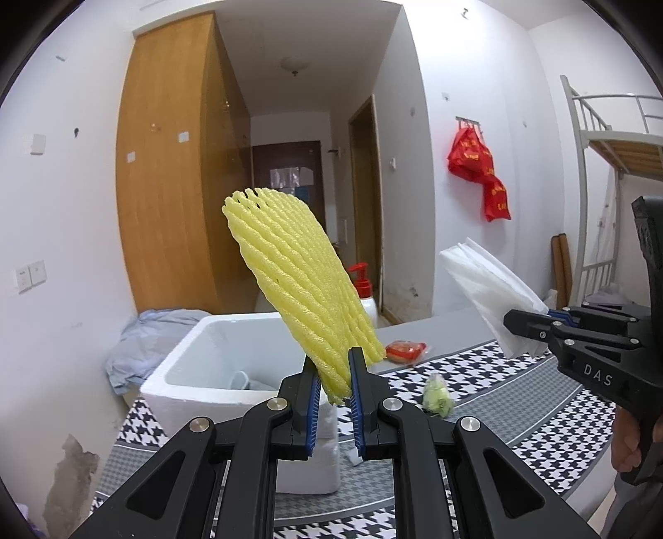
Of the point at (326, 166) and the point at (376, 407), which is a longer way from the camera? -> Looks like the point at (326, 166).
Of the point at (403, 411) and the point at (141, 389), which lies nearer to the camera? -> The point at (403, 411) is closer.
what depth is the point at (404, 219) at
In centimeters, please. -> 172 centimetres, roughly.
Distance from camera: which is greater, the point at (403, 290) or the point at (243, 271)? -> The point at (243, 271) sits farther back.
distance the point at (404, 219) and the point at (141, 389)
In centimeters, please. -> 179 centimetres or so.
